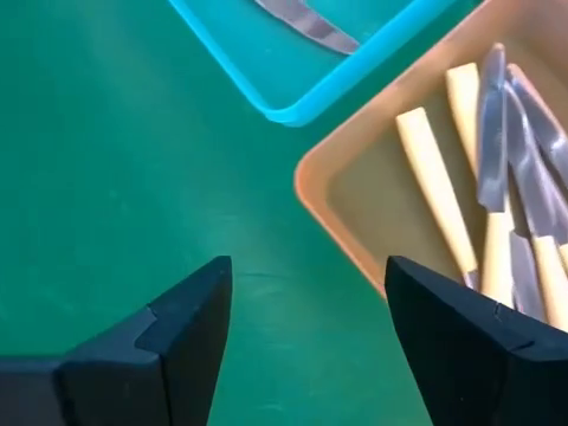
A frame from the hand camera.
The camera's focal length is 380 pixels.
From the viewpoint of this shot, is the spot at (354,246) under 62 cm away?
yep
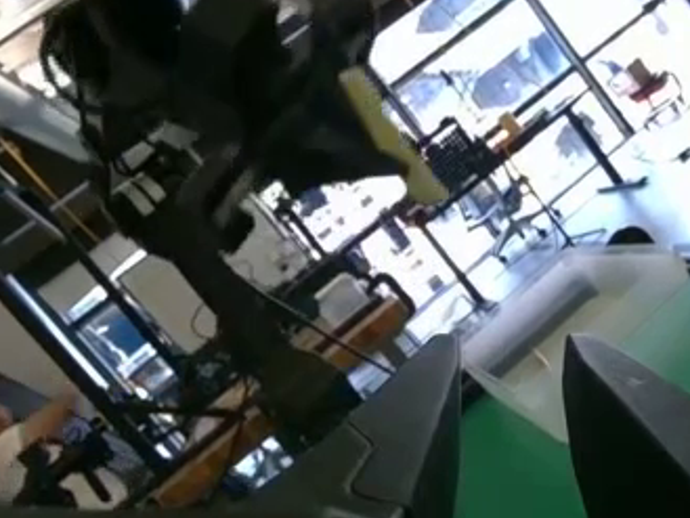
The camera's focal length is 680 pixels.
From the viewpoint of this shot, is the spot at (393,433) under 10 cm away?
yep
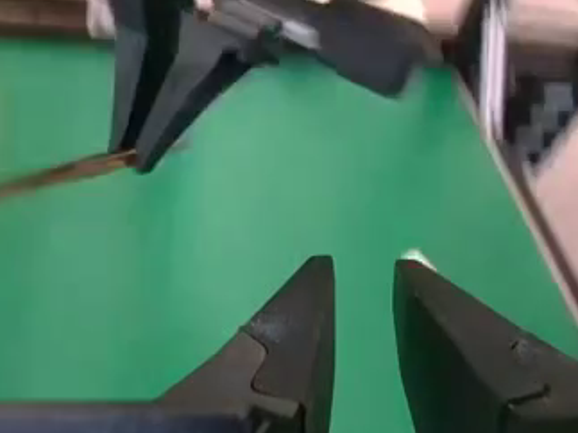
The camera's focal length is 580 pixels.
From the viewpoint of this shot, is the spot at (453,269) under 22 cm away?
nope
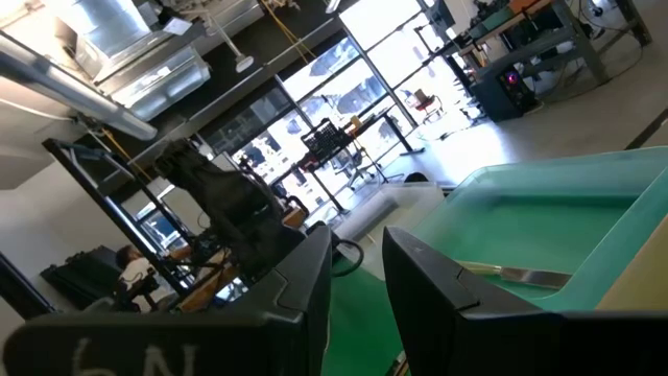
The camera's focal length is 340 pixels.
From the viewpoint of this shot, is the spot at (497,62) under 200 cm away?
nope
